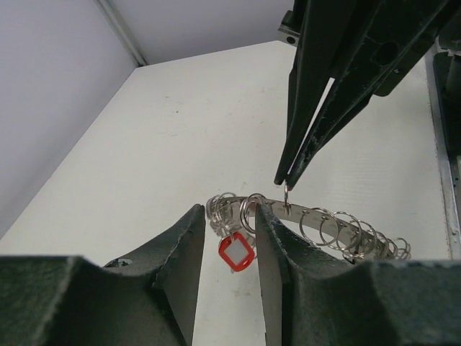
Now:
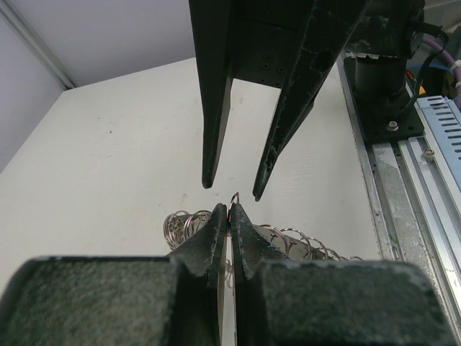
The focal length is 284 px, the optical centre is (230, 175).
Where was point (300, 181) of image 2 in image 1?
[367, 185]
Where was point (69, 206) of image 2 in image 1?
[135, 178]
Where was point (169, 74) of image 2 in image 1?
[238, 58]
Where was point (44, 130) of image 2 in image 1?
[117, 103]
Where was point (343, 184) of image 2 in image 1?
[416, 195]
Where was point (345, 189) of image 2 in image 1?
[418, 200]
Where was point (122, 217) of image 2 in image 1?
[182, 196]
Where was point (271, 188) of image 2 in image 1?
[331, 188]
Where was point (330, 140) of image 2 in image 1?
[407, 146]
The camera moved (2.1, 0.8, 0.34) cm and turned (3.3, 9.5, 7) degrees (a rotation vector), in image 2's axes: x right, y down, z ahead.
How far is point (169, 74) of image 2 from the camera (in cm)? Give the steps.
Same point in image 1: (238, 58)
Lens distortion: small
Without the rotation = (238, 58) rotated by (-3.3, -9.5, -7) degrees = (178, 78)
Disparity in x = 178 - 169 = 9 px, too small to triangulate
Depth by eye: about 64.6 cm
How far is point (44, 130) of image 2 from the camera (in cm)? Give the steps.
Same point in image 1: (117, 103)
Lens distortion: small
Without the rotation = (117, 103) rotated by (-3.3, -9.5, -7) degrees = (52, 133)
Disparity in x = 52 - 44 = 8 px, too small to triangulate
Depth by eye: about 66.5 cm
